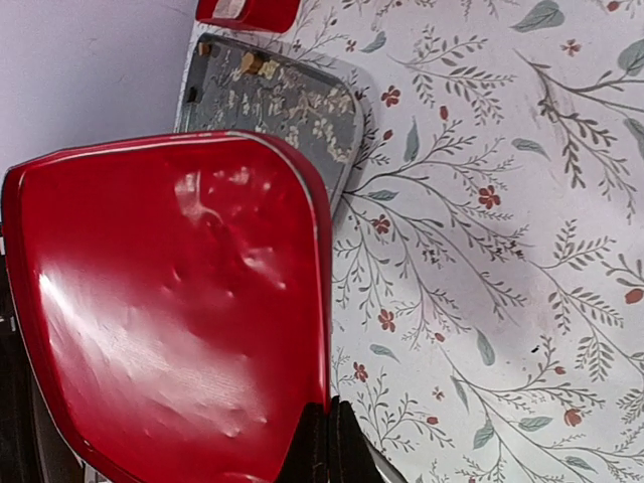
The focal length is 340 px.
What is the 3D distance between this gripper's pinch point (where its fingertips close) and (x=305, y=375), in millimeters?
17

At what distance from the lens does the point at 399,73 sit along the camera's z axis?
22.4cm

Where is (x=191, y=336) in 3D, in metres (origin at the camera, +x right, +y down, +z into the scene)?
(-0.049, 0.036, 0.118)

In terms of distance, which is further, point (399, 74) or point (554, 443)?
point (399, 74)

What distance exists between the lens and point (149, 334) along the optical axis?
0.408ft

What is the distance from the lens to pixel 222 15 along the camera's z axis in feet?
1.325

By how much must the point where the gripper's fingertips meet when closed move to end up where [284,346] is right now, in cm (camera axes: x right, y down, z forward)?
(-1.4, -1.8, 1.4)

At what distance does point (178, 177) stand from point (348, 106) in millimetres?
189

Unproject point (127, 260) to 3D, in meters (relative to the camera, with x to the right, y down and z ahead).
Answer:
(-0.079, 0.008, 0.122)

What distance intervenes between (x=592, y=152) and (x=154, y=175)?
20.1 centimetres

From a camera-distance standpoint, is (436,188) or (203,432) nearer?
(203,432)

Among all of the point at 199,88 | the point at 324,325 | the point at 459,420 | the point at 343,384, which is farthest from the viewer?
the point at 199,88

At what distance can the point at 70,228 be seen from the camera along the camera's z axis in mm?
130

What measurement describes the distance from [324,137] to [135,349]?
8.85 inches

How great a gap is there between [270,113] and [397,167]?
0.177 m

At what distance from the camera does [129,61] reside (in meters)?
0.584

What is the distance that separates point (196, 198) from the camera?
0.110 m

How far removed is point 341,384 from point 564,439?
0.206 m

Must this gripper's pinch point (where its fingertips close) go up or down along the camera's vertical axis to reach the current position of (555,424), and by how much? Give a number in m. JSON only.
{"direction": "down", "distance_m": 0.058}

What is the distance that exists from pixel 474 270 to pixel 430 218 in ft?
0.149

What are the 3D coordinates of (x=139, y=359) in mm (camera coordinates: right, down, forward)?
(-80, 52, 129)

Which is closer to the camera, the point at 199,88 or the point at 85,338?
the point at 85,338

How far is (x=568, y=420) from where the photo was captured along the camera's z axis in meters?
0.148

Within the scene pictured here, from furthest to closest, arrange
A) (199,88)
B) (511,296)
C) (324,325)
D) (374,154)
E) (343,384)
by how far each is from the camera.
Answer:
(199,88)
(343,384)
(374,154)
(511,296)
(324,325)

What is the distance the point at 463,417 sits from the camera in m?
0.207

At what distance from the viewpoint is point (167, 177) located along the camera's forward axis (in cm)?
11.2

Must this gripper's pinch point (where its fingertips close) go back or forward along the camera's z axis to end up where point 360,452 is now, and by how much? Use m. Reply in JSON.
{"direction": "back", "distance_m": 0.028}
